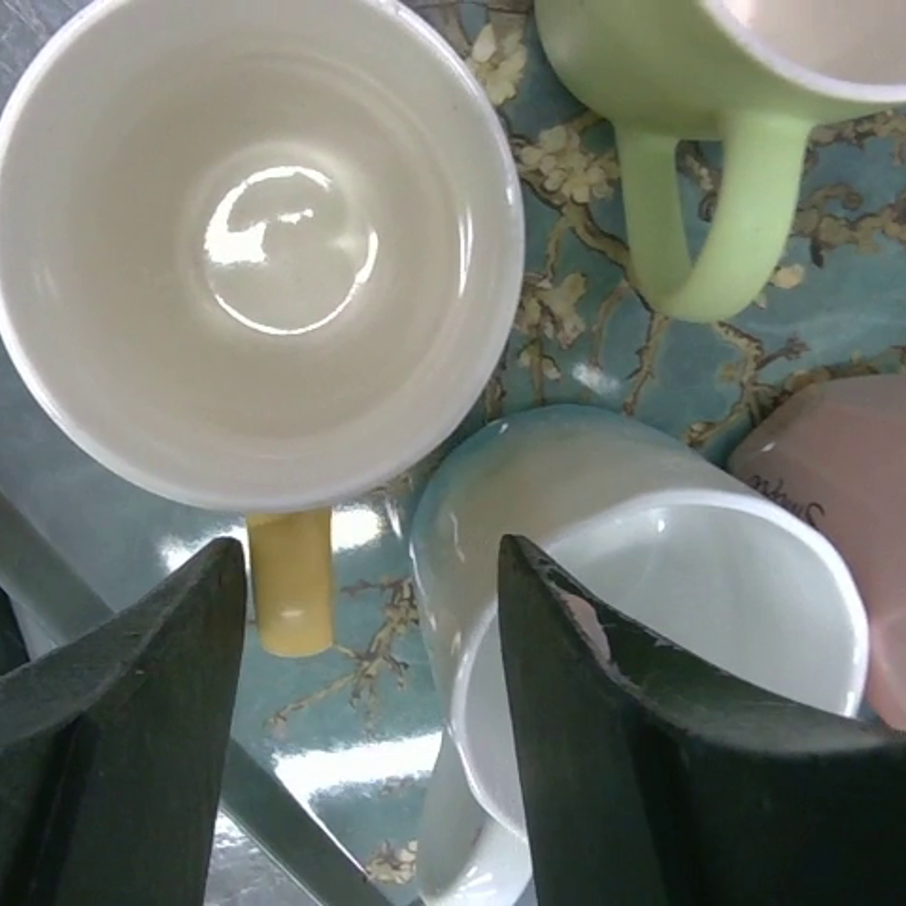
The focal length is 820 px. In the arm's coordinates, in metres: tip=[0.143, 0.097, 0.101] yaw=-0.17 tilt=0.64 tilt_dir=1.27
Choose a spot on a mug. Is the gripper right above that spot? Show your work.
Mug: at (251, 193)
Where the gripper would land: (339, 442)
Error right in the picture: about -0.021 m
Error up in the picture: about 0.067 m
Picture right, in the arm's axes = (cos(yaw), sin(yaw)) = (cos(-0.17), sin(-0.17)) = (0.986, -0.169)
Picture up, in the arm's axes = (-sin(yaw), cos(yaw)) = (0.169, 0.986)
Move = error right * picture right + error up * picture up = -0.021 * (0.986, -0.169) + 0.067 * (0.169, 0.986) = (-0.009, 0.070) m
New position = tip + move = (0.143, 0.097) + (-0.009, 0.070) = (0.134, 0.167) m
Distance to move = sqrt((-0.009)^2 + 0.070^2) = 0.071 m
Lined up (within 0.02 m)? 0.071 >= 0.02, so no
